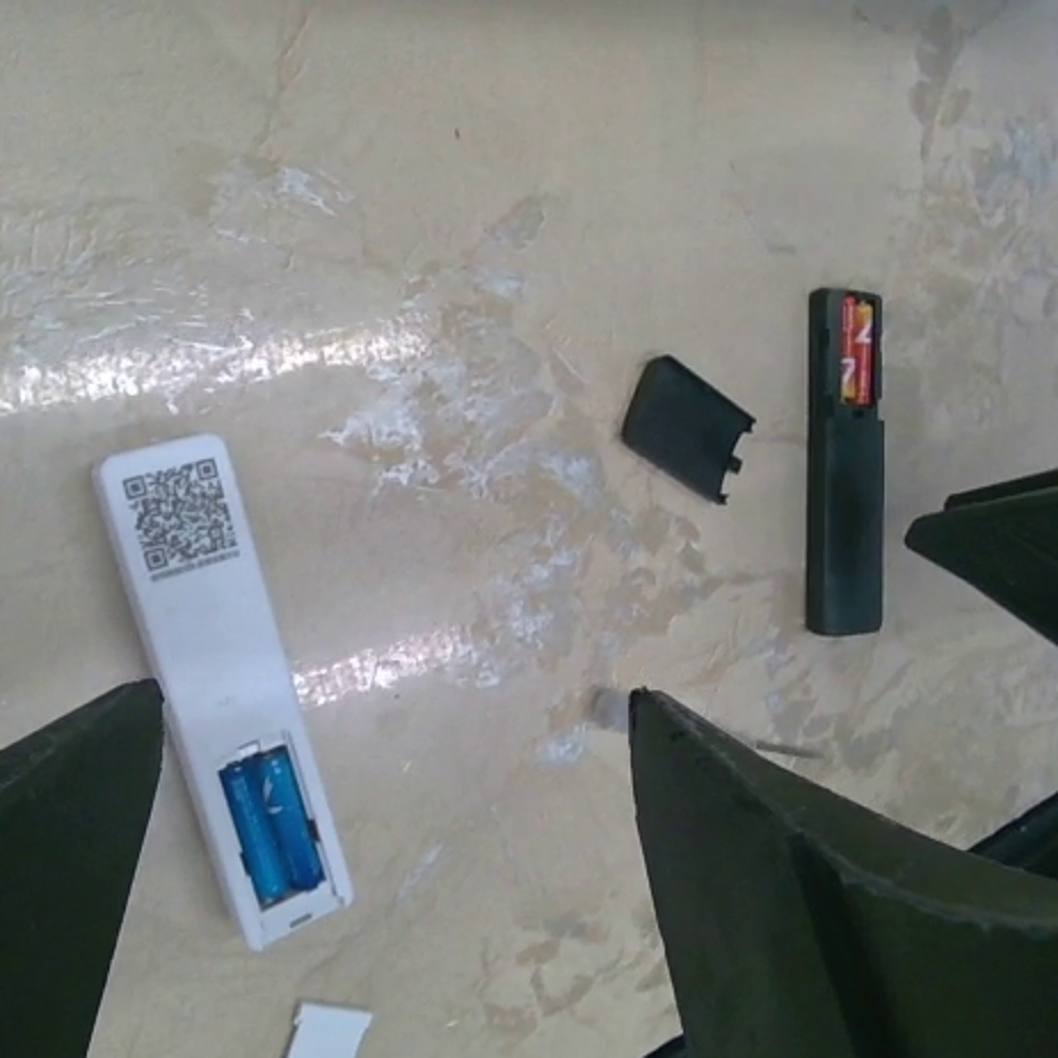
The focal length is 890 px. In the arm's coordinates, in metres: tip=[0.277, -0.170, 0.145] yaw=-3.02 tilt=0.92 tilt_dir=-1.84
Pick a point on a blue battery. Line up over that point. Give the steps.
Blue battery: pixel (241, 775)
Spot straight below the gripper: (225, 637)
Gap right in the image ≈ 0.006 m
Gap up in the image ≈ -0.041 m
Image right, in the arm's axes = (cos(yaw), sin(yaw)) = (cos(-3.02), sin(-3.02)) = (-0.993, -0.121)
Image up, in the arm's axes = (-sin(yaw), cos(yaw)) = (0.121, -0.993)
Move = gap right × image right + gap up × image up = 0.006 × (-0.993, -0.121) + (-0.041) × (0.121, -0.993) = (-0.011, 0.040) m
New position = tip + move = (0.277, -0.170) + (-0.011, 0.040) = (0.266, -0.130) m
Distance to move = √((-0.011)² + 0.040²) = 0.041 m
Lined up already (within 0.02 m)? 0.041 ≥ 0.02, so no
